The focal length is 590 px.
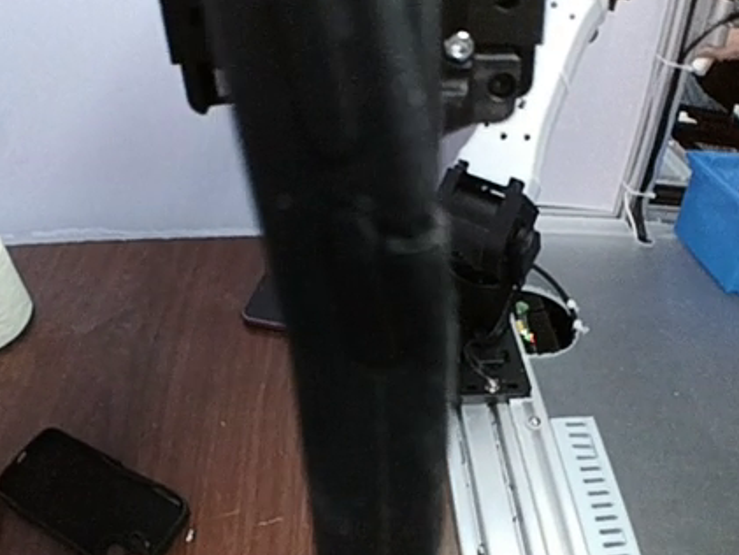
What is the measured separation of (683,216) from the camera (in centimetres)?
66.3

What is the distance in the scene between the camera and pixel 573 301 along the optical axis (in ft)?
1.885

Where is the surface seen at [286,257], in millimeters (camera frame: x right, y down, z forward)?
(-6, -2, 43)

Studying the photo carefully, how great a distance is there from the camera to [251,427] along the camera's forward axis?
44.0 centimetres

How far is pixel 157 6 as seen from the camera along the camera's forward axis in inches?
21.64

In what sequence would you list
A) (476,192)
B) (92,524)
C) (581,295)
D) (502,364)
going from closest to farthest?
(92,524)
(476,192)
(502,364)
(581,295)

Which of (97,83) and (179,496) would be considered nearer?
(179,496)

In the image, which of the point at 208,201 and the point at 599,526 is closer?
the point at 599,526

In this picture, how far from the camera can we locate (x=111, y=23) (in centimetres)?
55.5

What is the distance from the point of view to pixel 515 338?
20.48 inches

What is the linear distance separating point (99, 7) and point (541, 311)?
0.556 meters

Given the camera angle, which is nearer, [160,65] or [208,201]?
[160,65]

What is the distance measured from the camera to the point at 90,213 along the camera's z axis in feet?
2.266

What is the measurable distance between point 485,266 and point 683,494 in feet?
0.782

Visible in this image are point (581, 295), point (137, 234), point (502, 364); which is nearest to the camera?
point (502, 364)

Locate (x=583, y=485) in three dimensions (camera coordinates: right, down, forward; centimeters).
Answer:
(16.0, 15.3, 40.1)

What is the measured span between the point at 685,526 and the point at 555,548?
4.29 inches

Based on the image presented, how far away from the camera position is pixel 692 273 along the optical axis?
2.062ft

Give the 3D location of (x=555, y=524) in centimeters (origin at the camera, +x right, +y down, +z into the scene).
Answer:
(13.1, 17.1, 37.5)

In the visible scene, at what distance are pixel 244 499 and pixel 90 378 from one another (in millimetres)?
191

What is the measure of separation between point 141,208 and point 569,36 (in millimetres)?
524

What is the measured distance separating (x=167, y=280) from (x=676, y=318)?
53.1 centimetres

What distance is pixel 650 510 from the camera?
15.03 inches
